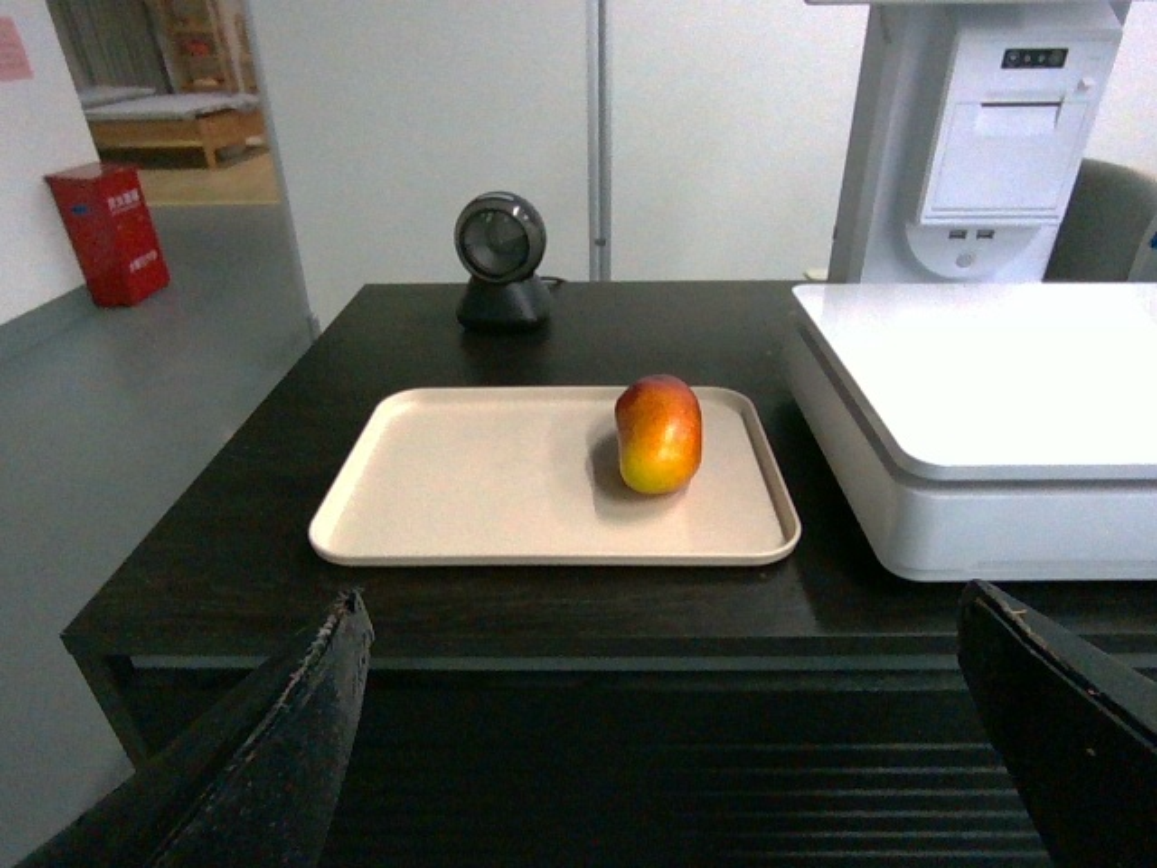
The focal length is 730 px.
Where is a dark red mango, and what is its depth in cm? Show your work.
Position in the image: (660, 436)
Edges: (617, 435), (702, 435)
Span in the image = 702 − 617 = 85 px
Actual span ≈ 5.6 cm
Depth = focal length × actual span ÷ span in the image = 730 × 5.6 ÷ 85 = 48.1 cm
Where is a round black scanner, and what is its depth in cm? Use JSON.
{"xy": [501, 254], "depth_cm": 73.2}
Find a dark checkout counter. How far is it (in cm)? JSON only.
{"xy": [255, 545], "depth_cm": 45.4}
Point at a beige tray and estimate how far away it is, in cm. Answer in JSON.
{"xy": [490, 490], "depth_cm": 50.2}
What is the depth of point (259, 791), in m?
0.073
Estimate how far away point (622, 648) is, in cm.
38.8
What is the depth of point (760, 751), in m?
0.413
